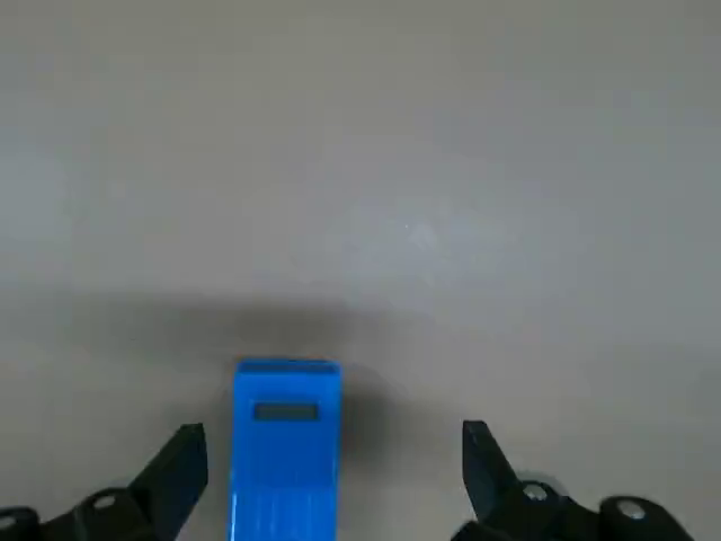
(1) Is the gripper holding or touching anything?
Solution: No, it doesn't appear to be holding or touching anything.
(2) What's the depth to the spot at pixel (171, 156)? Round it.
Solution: ~24cm.
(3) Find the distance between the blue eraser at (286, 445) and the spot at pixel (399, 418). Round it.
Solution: ~6cm.
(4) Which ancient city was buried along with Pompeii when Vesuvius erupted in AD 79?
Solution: Herculaneum was also buried by that eruption.
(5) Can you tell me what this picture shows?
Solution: A bright blue rectangular object with a dark slot-like marking near its top sits on a plain greyish surface between two black gripper fingers.
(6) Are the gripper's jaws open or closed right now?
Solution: The gripper is open, with a wide gap between its two black fingers.
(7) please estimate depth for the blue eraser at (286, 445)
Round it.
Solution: ~21cm.
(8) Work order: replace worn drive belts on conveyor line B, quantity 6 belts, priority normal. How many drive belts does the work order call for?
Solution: The work order calls for 6 belts.
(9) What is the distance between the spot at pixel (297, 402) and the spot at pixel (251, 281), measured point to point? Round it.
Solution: ~7cm.
